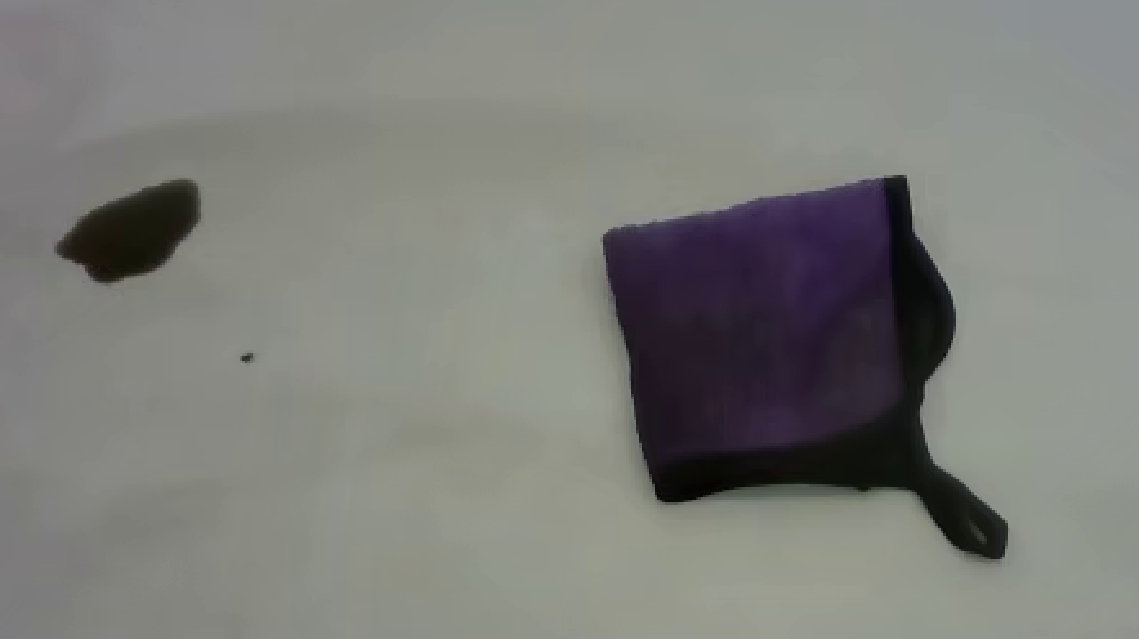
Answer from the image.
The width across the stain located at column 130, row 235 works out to 5.0 centimeters.
